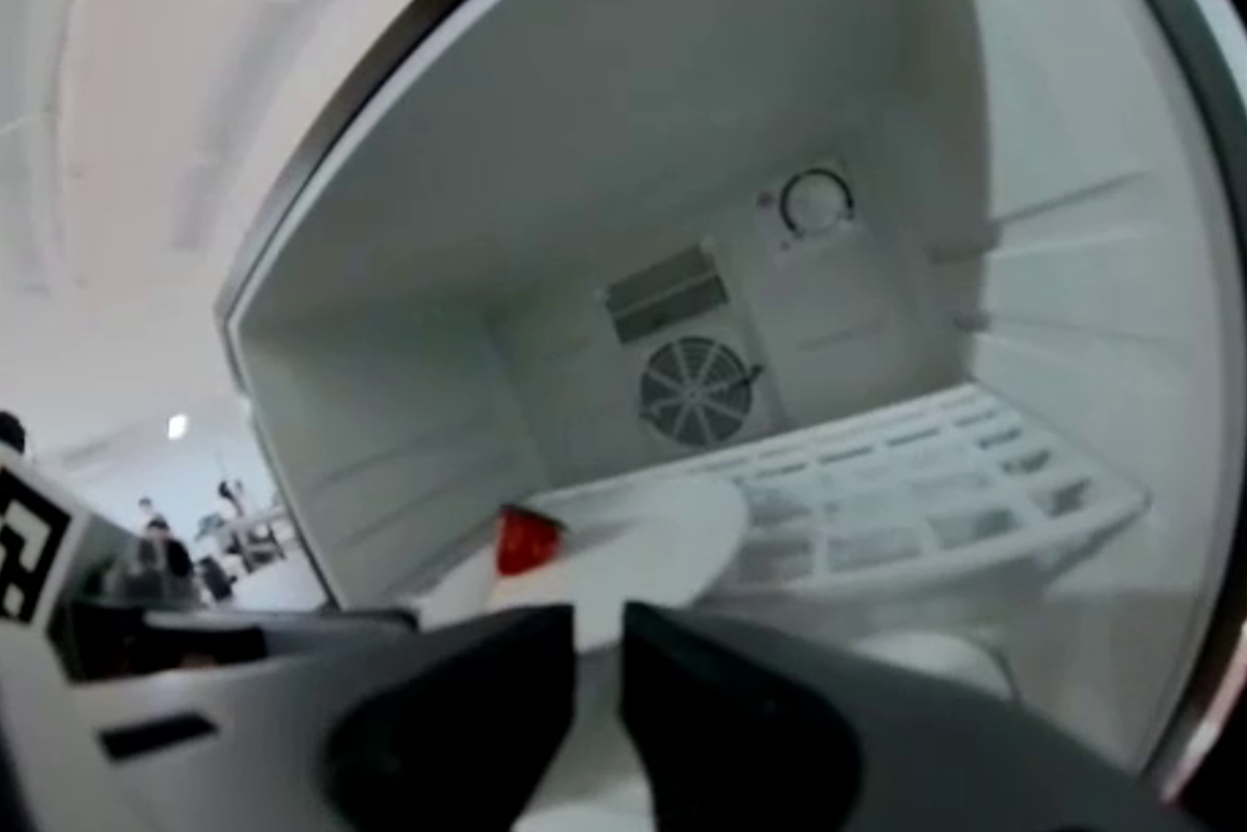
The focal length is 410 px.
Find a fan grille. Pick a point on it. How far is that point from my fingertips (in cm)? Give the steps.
Where the fingertips would meet: pixel (569, 600), depth ~ 10.7 cm
Fan grille: pixel (697, 385), depth ~ 28.7 cm
Ahead = object depth - fingertip depth = 28.7 - 10.7 = 18.0 cm
Right of the fingertips ~ 7.9 cm
Down from the fingertips ~ -6.8 cm
Total distance = sqrt(ahead**2 + right**2 + down**2) = sqrt(18.0**2 + 7.9**2 + (-6.8)**2) = 20.8 cm
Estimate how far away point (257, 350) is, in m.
0.205
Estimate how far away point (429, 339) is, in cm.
31.3
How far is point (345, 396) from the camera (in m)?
0.247
